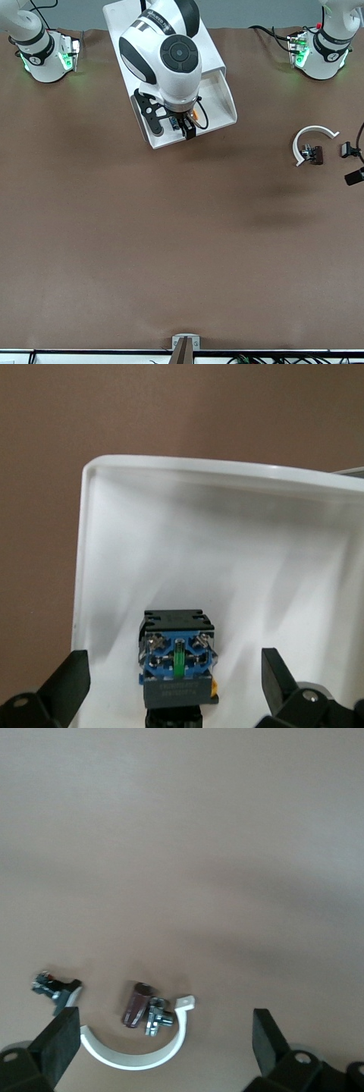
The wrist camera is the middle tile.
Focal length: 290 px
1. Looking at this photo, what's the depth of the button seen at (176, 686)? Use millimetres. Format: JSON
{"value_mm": 137}
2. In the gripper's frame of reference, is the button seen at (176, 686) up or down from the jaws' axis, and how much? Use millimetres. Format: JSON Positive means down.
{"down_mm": 2}
